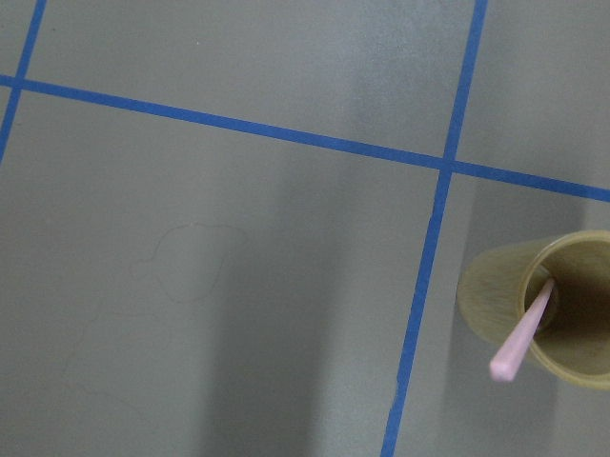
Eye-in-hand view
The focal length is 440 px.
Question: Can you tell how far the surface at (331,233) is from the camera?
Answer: 14.6 in

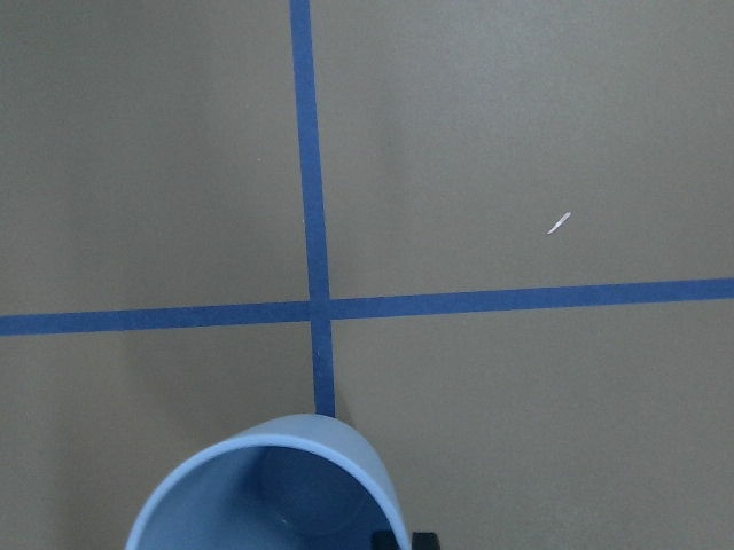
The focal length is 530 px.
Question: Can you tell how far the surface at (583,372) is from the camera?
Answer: 10.2 in

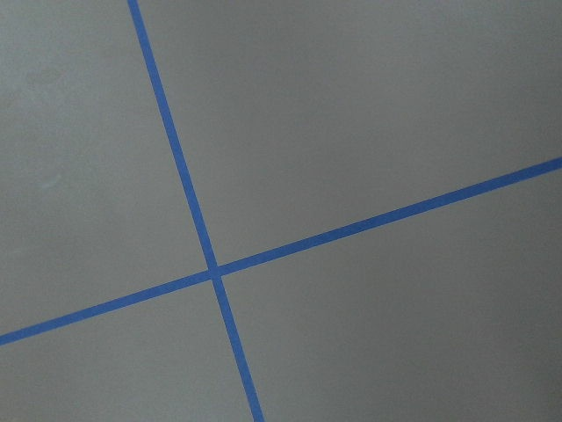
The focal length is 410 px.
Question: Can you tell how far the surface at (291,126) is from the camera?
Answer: 15.9 in

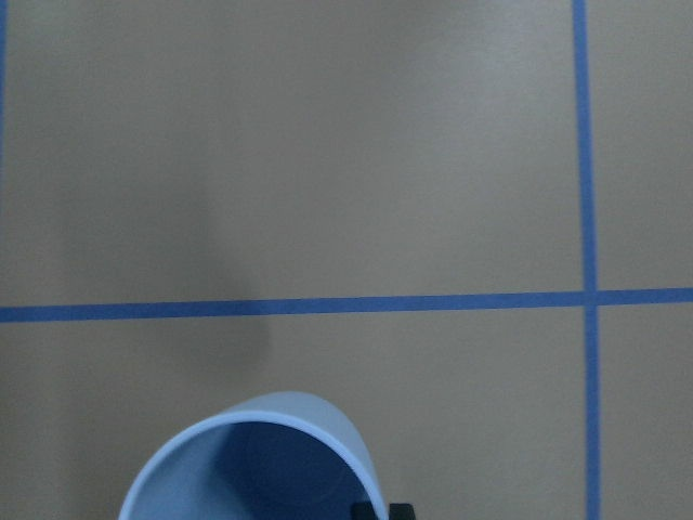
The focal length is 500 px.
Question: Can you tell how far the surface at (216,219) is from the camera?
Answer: 13.2 in

